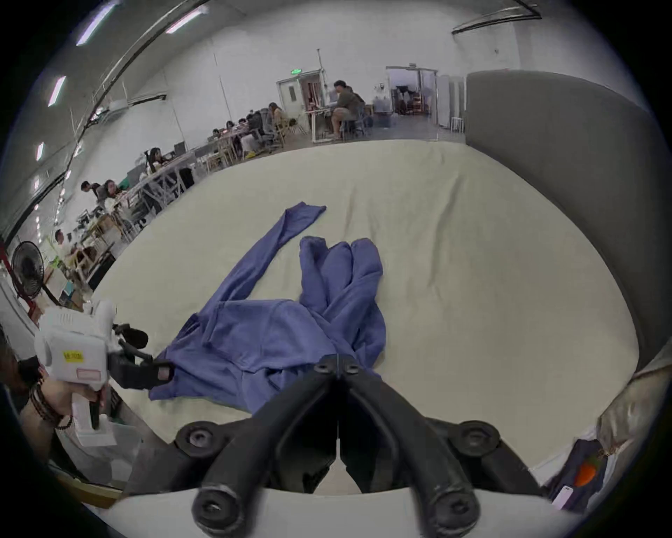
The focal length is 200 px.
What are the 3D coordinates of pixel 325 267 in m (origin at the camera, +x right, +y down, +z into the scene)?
(-0.017, -0.003, 0.323)

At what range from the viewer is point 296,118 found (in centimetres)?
531.5

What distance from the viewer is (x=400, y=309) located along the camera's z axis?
266 mm

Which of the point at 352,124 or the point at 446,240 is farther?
the point at 352,124

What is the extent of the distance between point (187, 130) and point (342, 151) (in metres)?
8.549

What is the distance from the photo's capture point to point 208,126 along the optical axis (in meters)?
5.114

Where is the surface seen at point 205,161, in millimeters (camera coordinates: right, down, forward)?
(-3219, -2664, 3751)

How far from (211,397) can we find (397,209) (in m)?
0.516

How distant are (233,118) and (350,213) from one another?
25.713 feet

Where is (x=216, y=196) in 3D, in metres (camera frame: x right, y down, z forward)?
(-0.559, -0.342, 0.785)

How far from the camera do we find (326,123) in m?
3.789

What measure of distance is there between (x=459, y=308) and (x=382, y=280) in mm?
128

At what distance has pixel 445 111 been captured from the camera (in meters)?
4.254

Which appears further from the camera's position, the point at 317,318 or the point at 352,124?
the point at 352,124

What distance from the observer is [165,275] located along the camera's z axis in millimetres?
416

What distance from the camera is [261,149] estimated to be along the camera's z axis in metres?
4.007

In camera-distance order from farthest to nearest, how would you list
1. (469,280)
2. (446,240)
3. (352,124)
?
(352,124) > (446,240) > (469,280)

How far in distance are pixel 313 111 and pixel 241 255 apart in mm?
4218

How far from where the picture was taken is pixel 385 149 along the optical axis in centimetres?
89.4

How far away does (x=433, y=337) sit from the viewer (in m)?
0.229

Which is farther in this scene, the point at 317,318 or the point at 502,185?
the point at 502,185

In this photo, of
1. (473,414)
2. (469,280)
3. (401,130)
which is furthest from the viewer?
(401,130)

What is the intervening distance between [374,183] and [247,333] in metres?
0.558
